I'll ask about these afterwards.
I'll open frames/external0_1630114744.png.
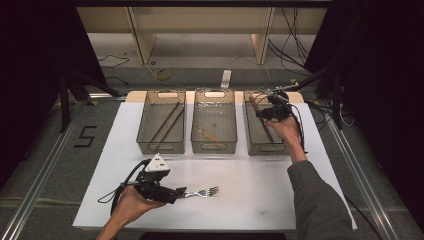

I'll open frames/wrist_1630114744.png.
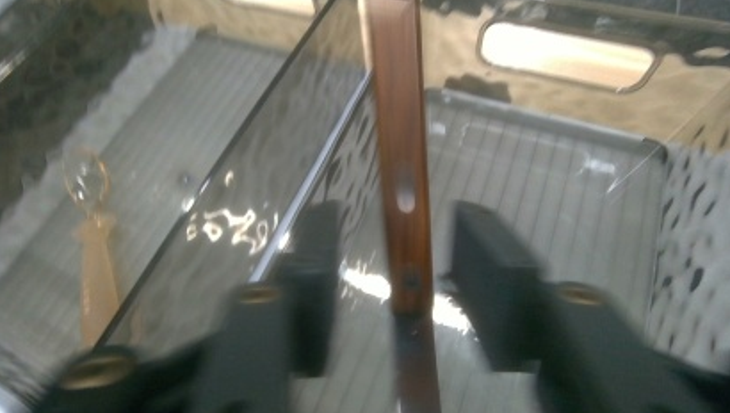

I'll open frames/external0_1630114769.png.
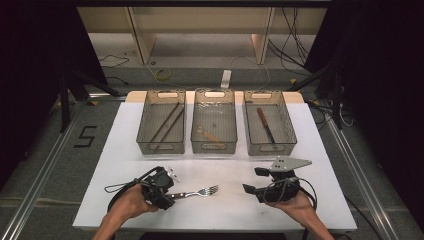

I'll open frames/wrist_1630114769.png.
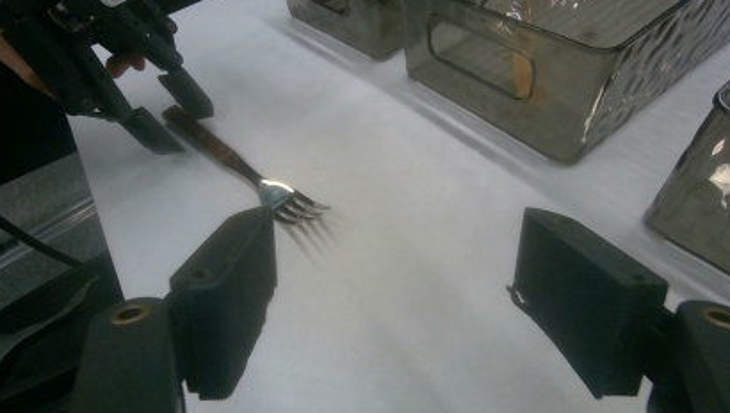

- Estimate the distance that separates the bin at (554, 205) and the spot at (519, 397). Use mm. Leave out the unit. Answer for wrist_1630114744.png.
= 102
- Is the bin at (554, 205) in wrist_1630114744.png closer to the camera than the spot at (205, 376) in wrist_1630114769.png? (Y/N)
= N
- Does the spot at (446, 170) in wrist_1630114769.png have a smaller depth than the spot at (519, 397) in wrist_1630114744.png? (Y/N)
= N
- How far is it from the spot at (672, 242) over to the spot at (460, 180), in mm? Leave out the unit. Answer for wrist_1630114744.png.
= 105
